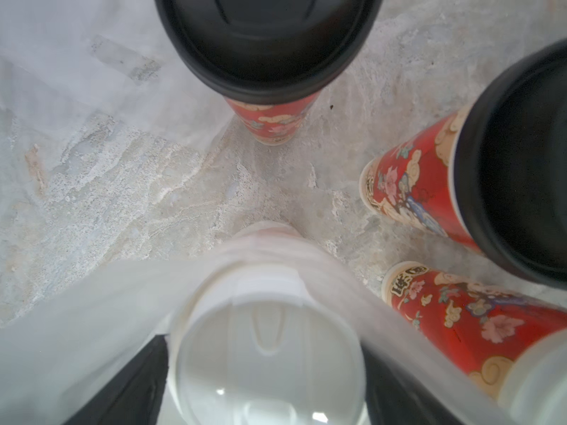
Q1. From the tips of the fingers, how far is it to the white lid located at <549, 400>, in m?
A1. Roughly 0.112 meters.

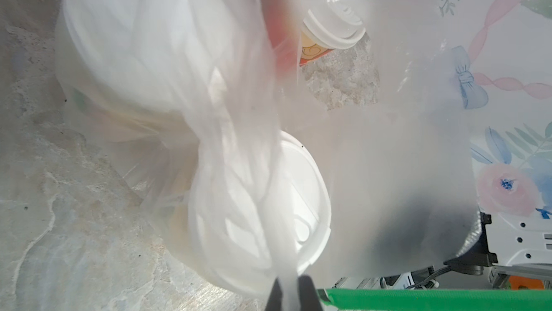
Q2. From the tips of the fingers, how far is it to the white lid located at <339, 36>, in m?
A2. Roughly 0.183 meters.

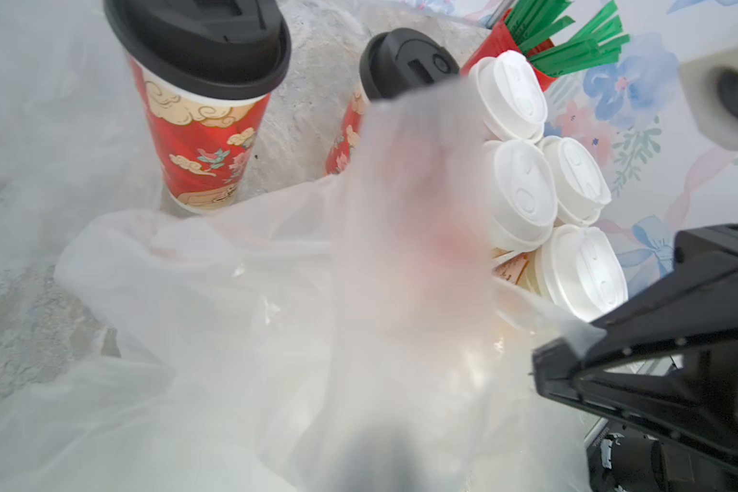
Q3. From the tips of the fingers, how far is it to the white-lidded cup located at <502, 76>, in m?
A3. Roughly 0.293 meters.

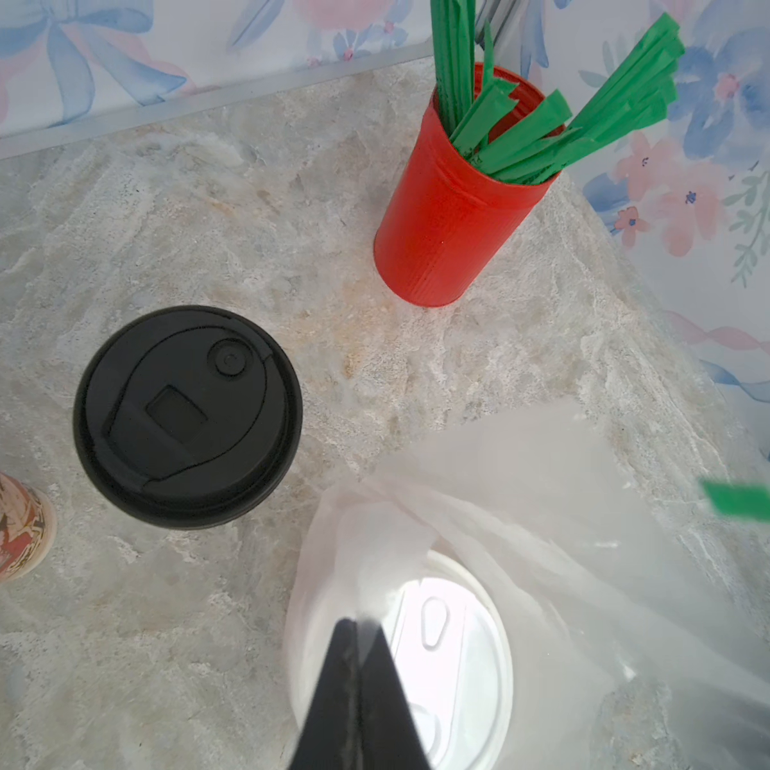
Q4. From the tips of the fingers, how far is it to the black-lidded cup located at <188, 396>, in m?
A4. Roughly 0.111 meters.

